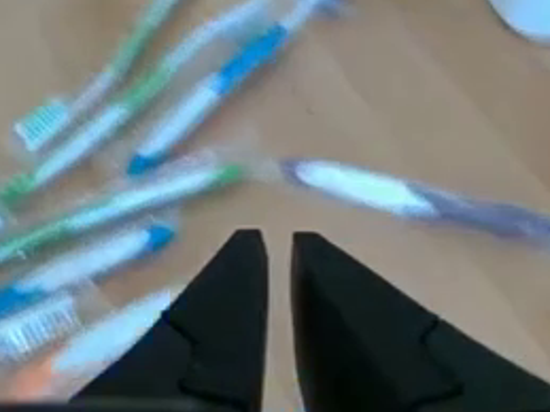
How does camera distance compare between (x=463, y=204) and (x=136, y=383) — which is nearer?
(x=136, y=383)

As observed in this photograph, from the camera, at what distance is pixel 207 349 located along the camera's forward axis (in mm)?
69

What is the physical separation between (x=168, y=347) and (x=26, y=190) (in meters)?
0.268

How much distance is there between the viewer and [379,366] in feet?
0.231

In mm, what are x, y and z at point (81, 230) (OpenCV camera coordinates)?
(-85, 11, 299)

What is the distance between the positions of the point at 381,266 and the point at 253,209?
0.200ft

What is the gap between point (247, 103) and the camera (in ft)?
1.149

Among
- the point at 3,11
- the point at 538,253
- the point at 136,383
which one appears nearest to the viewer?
the point at 136,383

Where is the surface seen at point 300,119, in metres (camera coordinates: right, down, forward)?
(0.012, -0.043, 0.342)

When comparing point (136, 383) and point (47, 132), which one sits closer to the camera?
point (136, 383)

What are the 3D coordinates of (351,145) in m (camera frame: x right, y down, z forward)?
(0.035, -0.029, 0.331)

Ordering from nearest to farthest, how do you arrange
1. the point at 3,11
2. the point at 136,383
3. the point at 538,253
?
the point at 136,383
the point at 538,253
the point at 3,11

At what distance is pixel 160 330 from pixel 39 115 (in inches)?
11.36

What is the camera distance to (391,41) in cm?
37.4

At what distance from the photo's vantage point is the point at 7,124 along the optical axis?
0.347m

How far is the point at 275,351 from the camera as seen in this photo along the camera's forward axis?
27.0 centimetres

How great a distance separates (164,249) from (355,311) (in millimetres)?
225

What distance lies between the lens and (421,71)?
0.359m

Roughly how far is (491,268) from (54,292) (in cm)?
17.8

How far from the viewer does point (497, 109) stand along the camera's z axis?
0.340 m

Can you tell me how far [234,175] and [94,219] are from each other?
6.6cm

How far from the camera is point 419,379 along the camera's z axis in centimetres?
6.6
